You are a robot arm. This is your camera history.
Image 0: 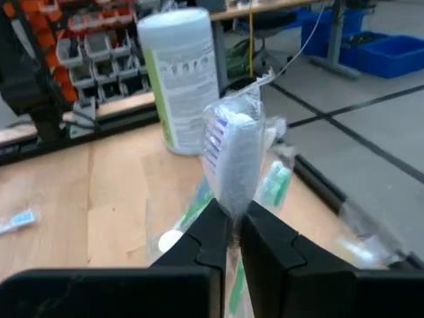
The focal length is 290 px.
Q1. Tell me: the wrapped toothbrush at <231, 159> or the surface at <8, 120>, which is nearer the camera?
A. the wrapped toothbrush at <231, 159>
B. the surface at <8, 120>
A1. A

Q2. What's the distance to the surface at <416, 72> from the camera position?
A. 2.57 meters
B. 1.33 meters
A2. A

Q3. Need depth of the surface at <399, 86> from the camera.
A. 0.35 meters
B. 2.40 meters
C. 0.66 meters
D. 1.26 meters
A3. B

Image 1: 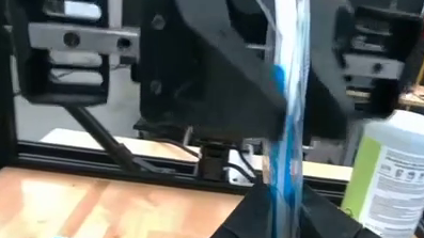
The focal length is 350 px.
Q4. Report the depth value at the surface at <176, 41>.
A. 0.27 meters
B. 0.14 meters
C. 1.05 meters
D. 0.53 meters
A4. B

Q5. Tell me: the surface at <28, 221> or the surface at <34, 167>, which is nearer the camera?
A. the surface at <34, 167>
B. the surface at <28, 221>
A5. B

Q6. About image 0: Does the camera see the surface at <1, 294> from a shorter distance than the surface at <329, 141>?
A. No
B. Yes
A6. B

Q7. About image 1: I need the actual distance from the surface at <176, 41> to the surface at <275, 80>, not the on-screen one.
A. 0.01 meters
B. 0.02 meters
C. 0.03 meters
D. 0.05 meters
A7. D

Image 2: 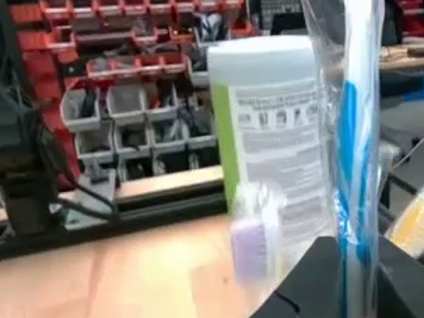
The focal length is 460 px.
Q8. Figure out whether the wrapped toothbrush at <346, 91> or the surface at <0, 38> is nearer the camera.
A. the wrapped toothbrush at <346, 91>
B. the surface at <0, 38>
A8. A

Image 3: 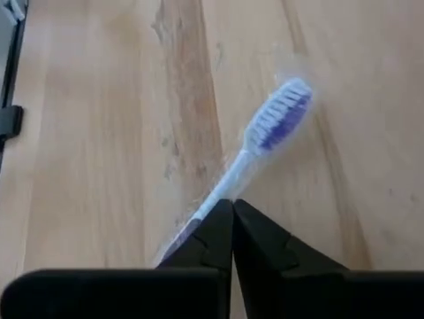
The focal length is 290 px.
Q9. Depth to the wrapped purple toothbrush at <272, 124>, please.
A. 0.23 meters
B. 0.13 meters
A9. B

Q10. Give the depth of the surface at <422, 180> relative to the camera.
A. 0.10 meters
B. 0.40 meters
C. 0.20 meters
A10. A

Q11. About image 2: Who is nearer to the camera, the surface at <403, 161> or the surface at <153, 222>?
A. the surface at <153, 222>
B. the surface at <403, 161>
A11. A

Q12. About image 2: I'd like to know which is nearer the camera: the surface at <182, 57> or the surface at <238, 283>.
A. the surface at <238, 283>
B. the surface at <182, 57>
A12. A

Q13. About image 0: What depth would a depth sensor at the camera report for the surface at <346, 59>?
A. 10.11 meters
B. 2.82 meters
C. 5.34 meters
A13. B

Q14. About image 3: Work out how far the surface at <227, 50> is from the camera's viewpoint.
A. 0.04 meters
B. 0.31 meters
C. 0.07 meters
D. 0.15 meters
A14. D

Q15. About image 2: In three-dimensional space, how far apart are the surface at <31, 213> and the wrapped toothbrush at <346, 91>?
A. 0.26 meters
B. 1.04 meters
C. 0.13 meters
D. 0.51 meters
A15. D

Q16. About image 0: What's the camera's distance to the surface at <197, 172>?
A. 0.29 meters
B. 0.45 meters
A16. B

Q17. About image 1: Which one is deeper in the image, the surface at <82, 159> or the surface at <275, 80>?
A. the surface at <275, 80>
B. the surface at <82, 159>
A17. B

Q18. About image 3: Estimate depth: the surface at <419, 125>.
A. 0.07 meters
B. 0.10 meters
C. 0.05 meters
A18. B

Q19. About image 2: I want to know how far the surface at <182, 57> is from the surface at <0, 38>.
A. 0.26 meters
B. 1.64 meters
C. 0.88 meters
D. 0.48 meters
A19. B

